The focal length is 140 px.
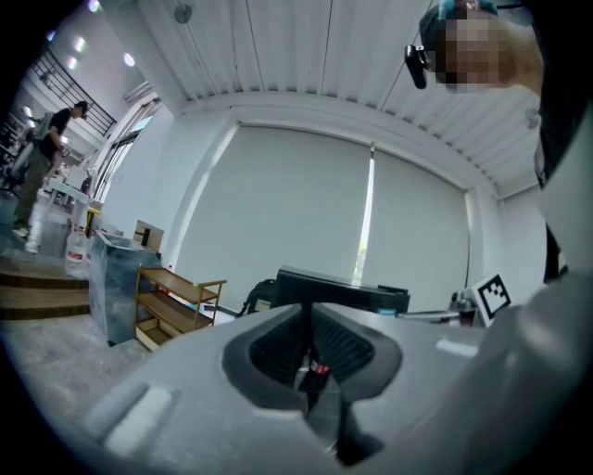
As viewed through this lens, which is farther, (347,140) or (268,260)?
(347,140)

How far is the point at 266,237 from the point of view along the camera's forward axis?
1.336 meters

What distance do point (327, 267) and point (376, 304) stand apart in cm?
96.5

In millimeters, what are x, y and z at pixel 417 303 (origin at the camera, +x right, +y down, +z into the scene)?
(1287, 769, 1203)

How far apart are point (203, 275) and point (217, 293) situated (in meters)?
0.303

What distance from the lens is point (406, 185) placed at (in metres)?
1.469

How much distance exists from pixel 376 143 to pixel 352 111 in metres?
0.514

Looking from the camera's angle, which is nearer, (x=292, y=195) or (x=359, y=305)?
(x=359, y=305)

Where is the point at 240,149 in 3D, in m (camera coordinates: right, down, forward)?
(-0.784, -1.090, 1.544)

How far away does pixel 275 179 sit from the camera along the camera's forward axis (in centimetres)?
146.8

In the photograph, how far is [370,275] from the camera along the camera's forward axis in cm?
127.2

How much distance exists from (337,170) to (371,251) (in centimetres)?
98.2

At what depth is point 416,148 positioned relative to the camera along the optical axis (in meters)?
1.410

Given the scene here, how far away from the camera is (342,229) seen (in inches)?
53.83

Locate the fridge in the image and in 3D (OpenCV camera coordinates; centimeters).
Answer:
[344,292], at (11.0, 15.0, 34.1)

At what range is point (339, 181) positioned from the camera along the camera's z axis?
4.855 feet

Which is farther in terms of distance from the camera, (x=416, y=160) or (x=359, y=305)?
(x=416, y=160)

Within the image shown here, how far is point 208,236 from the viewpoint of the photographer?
4.286 ft
